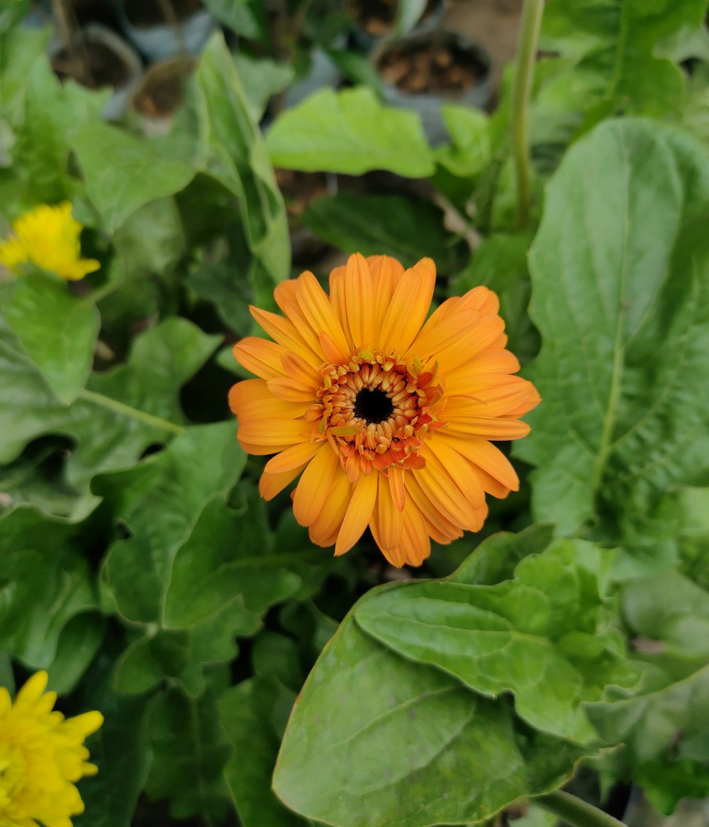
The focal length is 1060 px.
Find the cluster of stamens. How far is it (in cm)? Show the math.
Location: (376, 410)
Opposite edges: (331, 441), (435, 367)
Apparent size = sqrt((435 - 331)^2 + (441 - 367)^2) = 128 px
True size ≈ 3.7 cm
Depth = focal length * true size / apparent size = 1060 * 3.7 / 128 = 30.6 cm
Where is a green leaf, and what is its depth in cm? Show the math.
Location: (513, 634)
Opposite edges: (354, 610), (634, 676)
Apparent size = sqrt((634 - 354)^2 + (676 - 610)^2) = 288 px
True size ≈ 9.0 cm
Depth = focal length * true size / apparent size = 1060 * 9.0 / 288 = 33.1 cm
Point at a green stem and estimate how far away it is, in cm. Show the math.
Location: (130, 411)
Opposite edges: (80, 392), (183, 431)
Apparent size = sqrt((183 - 80)^2 + (431 - 392)^2) = 110 px
True size ≈ 4.3 cm
Depth = focal length * true size / apparent size = 1060 * 4.3 / 110 = 41.4 cm
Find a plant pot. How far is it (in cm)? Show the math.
Location: (434, 76)
Opposite edges: (377, 69), (490, 83)
Apparent size = sqrt((490 - 377)^2 + (83 - 69)^2) = 114 px
True size ≈ 7.3 cm
Depth = focal length * true size / apparent size = 1060 * 7.3 / 114 = 67.9 cm
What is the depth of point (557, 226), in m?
0.358
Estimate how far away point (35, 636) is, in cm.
35.7
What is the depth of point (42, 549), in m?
0.363
